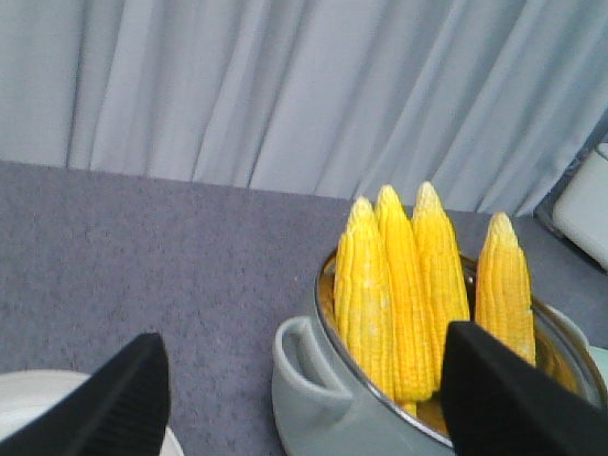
- Seen from the wrist camera, if the corn were carried over to a box held by the gripper, which way would the corn move, left or right? Answer in JSON.
- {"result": "left"}
- Scanning the image from right to left, would you reach the corn before or after the gripper? Answer in JSON.
- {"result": "before"}
